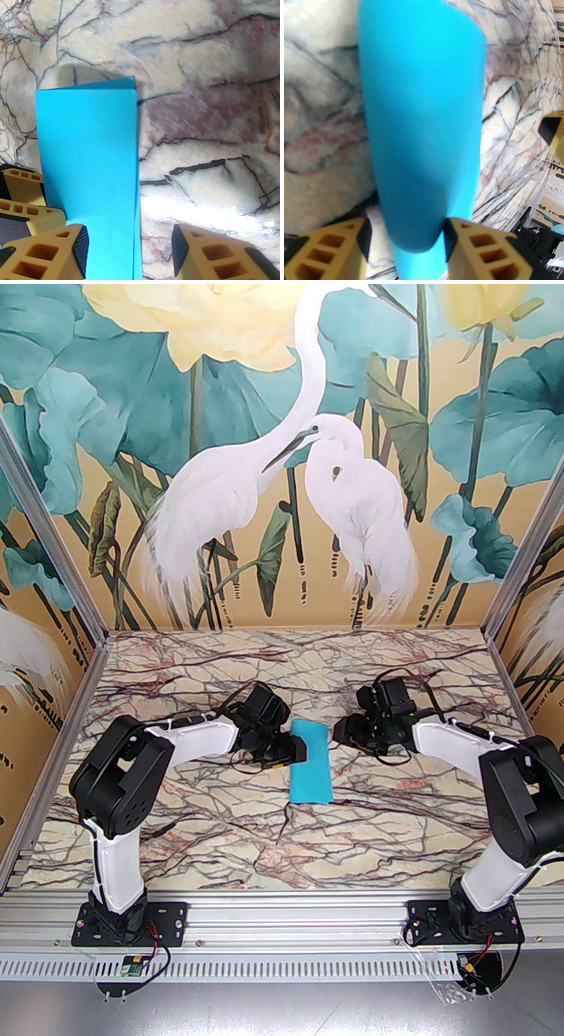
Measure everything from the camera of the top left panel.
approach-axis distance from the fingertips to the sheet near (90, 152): 0.06 m
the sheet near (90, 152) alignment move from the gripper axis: 0.03 m to the left, 0.00 m up
